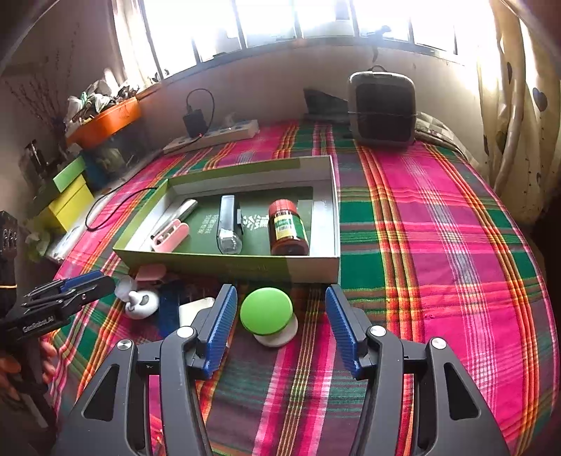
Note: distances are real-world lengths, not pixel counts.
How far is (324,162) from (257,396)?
24.2cm

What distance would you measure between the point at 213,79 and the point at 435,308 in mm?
641

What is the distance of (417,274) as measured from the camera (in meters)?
0.153

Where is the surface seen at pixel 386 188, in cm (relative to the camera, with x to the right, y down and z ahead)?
(13.1, -5.8, 23.7)

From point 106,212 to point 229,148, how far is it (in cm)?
31.0

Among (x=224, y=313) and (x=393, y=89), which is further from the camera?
(x=393, y=89)

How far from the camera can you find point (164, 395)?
0.138 feet

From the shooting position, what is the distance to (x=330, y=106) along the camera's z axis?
42.4 centimetres

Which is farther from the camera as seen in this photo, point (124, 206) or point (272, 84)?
point (272, 84)

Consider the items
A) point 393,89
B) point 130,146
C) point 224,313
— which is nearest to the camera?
point 224,313

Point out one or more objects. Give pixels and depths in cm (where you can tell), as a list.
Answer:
- grey speaker-like box (382,109): 27.2 cm
- green cardboard box (224,265): 16.8 cm
- orange tub (105,123)
- red-lidded jar (288,228): 17.3 cm

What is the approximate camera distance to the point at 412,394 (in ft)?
0.298

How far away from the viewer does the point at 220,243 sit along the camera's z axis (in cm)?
18.7

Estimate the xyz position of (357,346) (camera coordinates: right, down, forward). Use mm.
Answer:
(28, 40, 67)

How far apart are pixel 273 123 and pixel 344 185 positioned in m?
0.348

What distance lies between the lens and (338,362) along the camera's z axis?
0.122 m

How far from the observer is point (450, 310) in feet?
0.402

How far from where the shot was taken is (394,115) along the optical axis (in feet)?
0.889
